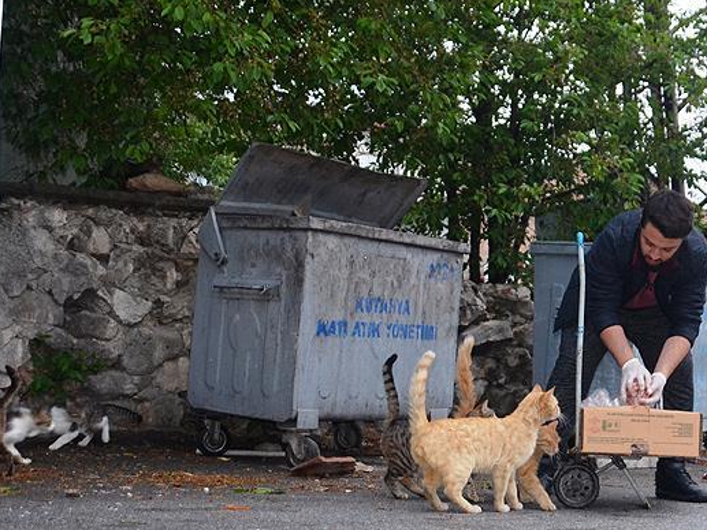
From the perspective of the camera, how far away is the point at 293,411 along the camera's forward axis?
6.87 meters

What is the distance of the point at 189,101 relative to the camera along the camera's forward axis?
7.89 metres

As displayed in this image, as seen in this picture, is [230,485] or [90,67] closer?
[230,485]

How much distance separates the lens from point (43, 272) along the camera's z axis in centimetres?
794

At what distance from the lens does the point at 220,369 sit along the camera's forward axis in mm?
7325

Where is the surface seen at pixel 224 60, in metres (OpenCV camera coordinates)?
(-0.85, -1.36, 7.34)

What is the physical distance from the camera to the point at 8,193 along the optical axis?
794cm

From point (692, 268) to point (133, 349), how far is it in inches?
171

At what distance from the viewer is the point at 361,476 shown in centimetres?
687

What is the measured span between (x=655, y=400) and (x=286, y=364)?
2465 millimetres

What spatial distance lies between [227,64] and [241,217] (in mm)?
1011

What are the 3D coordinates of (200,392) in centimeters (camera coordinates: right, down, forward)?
(-104, 87, 747)

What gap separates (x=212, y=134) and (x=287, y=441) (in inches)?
122

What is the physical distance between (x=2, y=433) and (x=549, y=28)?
5.93 metres

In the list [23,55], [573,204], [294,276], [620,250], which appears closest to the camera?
[620,250]

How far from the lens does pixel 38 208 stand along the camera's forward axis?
315 inches

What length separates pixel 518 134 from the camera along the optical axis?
10.0 meters

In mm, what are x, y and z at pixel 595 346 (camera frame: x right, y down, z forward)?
(1332, 448, 5942)

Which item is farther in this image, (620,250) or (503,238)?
(503,238)

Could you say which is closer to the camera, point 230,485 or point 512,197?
point 230,485

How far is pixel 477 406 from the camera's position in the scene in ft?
23.0

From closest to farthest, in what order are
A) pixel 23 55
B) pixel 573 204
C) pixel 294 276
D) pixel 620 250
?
1. pixel 620 250
2. pixel 294 276
3. pixel 23 55
4. pixel 573 204

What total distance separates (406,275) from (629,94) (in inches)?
159
